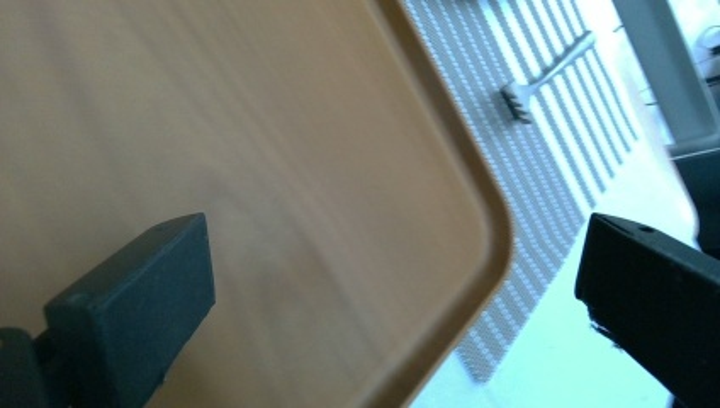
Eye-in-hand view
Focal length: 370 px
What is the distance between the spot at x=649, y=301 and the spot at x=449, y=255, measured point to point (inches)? roughly 4.2 in
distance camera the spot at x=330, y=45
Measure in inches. roughly 6.4 in
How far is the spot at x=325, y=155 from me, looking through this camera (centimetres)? roughly 15.3 cm
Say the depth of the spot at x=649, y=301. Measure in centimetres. roughly 7.4 cm
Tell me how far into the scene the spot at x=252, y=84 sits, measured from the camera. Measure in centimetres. roughly 14.2 cm
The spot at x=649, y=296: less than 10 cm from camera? yes
